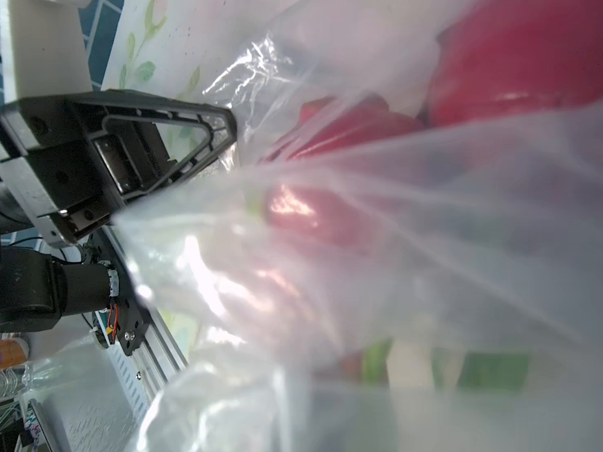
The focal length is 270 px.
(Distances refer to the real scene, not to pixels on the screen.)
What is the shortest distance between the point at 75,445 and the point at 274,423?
51.7 cm

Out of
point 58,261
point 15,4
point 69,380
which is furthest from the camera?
point 69,380

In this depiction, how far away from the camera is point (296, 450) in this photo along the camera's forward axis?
0.451ft

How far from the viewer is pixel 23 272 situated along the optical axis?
285mm

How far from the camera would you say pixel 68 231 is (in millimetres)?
151

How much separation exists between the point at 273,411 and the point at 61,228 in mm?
166

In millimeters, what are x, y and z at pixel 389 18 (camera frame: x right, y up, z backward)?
(61, 134, -196)

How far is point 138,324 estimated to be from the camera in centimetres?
35.5

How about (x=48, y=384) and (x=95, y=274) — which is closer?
(x=95, y=274)

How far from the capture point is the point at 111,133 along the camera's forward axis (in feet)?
0.487

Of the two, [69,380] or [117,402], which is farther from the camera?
[69,380]

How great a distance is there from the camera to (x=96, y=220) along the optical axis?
0.523ft

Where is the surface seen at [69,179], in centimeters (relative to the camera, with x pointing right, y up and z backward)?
(-12.5, 2.3, -14.7)

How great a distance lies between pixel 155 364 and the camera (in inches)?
13.34

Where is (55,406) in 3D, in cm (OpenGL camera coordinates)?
(-47.6, -32.5, -51.1)

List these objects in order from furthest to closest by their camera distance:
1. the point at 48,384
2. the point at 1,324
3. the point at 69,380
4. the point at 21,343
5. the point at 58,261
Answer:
the point at 21,343 → the point at 48,384 → the point at 69,380 → the point at 58,261 → the point at 1,324

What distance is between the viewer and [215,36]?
1.005ft

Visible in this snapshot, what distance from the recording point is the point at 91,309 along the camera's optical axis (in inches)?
14.07

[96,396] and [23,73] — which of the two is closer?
[23,73]

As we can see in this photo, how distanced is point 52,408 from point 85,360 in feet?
0.608

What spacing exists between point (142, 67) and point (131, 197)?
1.070ft

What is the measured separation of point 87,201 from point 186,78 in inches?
9.08

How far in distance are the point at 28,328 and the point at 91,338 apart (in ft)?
0.527
